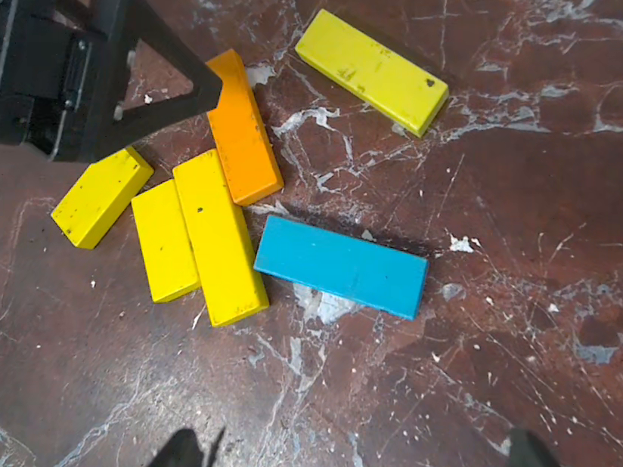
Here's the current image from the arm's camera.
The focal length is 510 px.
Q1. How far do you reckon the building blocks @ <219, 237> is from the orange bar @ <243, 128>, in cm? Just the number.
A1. 6.0

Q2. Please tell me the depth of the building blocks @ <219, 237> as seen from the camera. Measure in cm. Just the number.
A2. 28.7

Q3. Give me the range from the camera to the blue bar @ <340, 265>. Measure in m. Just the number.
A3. 0.267

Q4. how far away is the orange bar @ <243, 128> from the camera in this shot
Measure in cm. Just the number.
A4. 30.0

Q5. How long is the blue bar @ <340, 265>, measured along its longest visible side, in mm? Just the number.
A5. 90

